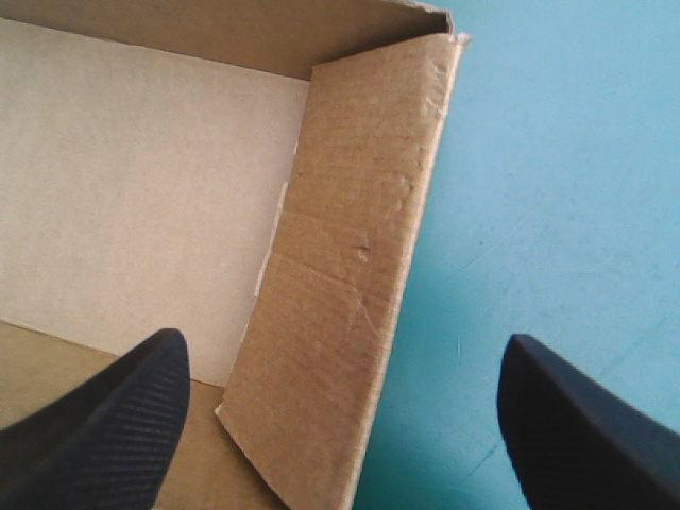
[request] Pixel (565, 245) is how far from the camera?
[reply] ~27.0 centimeters
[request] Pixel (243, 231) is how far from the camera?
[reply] ~29.3 centimeters
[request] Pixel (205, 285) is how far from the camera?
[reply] ~29.4 centimeters
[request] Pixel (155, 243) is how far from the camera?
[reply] ~29.9 centimeters
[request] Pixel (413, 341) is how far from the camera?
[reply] ~27.6 centimeters
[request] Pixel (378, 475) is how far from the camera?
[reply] ~27.4 centimeters
